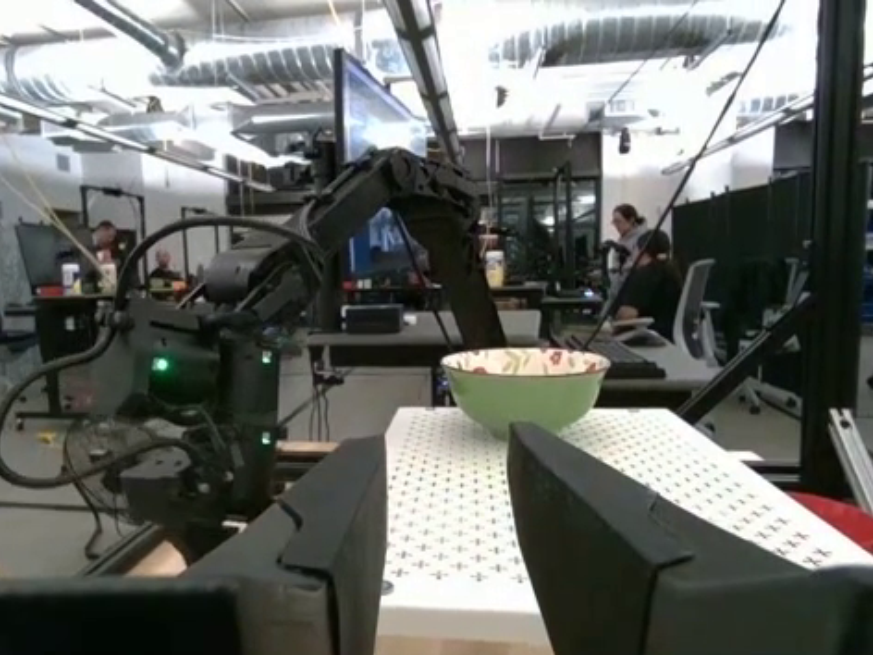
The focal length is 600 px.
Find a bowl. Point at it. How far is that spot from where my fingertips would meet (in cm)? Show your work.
Where the fingertips would meet: at (440, 444), depth ≈ 11.0 cm
Bowl: at (515, 385), depth ≈ 39.1 cm
Forward = object depth - fingertip depth = 39.1 - 11.0 = 28.1 cm
Right of the fingertips ≈ 7.5 cm
Down from the fingertips ≈ 1.1 cm
Straight-line distance = √(forward² + right² + down²) = √(28.1² + 7.5² + 1.1²) = 29.1 cm
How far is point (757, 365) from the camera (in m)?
0.706
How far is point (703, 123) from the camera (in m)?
5.233
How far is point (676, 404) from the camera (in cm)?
103.3
